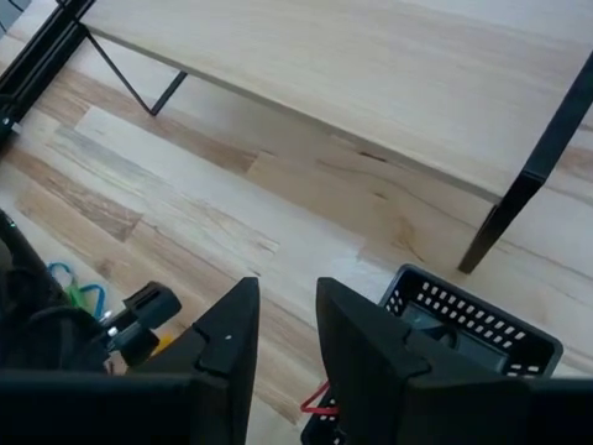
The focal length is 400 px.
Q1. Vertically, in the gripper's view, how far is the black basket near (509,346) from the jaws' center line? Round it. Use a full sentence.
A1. In the gripper's frame, the black basket's up/down displacement from the approach line is 0.14 meters down.

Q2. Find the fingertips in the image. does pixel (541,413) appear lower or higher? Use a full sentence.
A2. Pixel (541,413) is lower in the image.

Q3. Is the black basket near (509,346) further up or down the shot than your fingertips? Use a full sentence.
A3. The black basket near (509,346) is further down in the shot.

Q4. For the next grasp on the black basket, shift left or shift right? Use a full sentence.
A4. Aligning the TCP with the black basket requires a shift to the right.

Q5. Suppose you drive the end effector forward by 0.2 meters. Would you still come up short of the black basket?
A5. No

